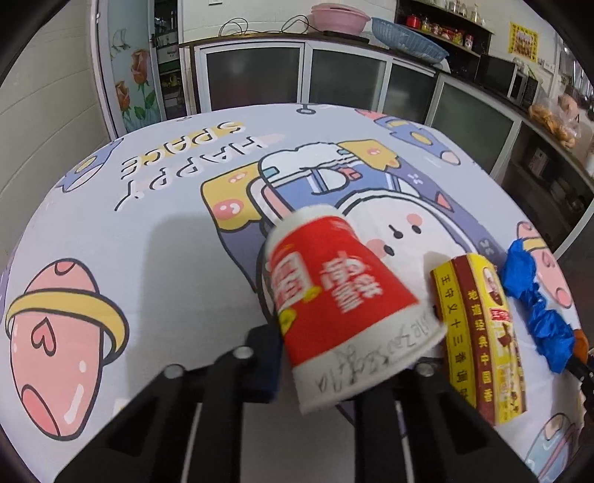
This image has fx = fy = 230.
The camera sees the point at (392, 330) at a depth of 2.7 in.
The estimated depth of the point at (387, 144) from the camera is 11.1 in.
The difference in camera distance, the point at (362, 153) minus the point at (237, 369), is 7.4 in.
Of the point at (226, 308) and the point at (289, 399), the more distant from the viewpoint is the point at (226, 308).
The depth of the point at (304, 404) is 2.7 in.
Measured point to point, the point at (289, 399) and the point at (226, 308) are 2.5 in apart.
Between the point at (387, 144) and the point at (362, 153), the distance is 2.5 in.
